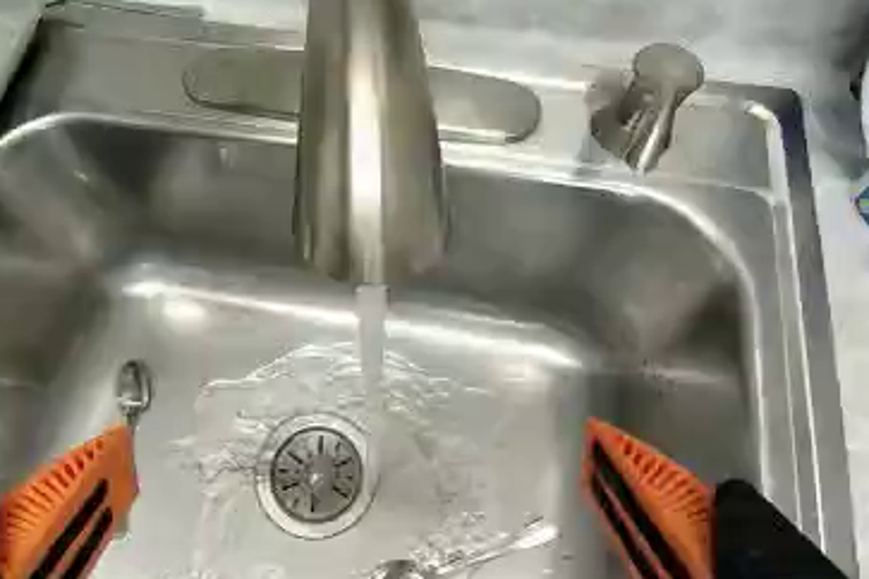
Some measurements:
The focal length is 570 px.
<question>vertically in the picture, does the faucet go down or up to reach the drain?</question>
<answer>Down.</answer>
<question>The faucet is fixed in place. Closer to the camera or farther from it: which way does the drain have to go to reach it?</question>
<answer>Closer.</answer>
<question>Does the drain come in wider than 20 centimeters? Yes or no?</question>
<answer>No.</answer>
